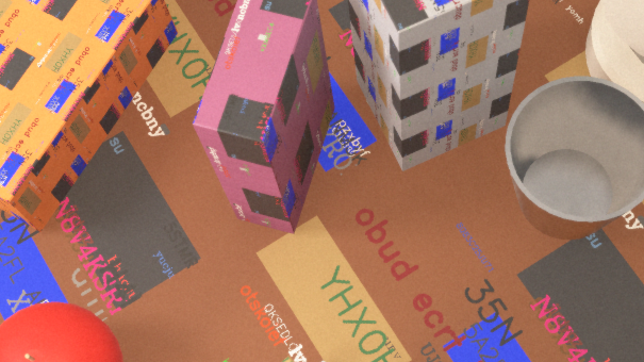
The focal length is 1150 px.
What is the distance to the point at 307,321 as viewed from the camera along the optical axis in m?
0.723

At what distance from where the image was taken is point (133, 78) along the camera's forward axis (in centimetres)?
77.0

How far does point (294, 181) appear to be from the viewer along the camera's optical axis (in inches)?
27.49

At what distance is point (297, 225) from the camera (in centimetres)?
74.5

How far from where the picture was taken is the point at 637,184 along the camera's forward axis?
2.241ft

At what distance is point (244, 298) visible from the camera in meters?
0.731

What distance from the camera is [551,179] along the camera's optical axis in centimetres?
73.8

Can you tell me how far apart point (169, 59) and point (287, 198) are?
0.528 feet

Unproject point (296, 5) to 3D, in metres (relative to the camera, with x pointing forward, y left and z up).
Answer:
(0.616, 0.014, 0.094)

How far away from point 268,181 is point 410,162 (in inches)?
4.96

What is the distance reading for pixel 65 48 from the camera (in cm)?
73.0

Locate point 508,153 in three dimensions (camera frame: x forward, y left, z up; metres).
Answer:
(0.665, -0.108, 0.016)

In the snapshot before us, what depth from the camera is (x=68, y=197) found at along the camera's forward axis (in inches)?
30.07

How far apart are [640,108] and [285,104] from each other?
211mm

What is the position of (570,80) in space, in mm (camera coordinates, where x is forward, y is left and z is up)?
(678, -146, 59)
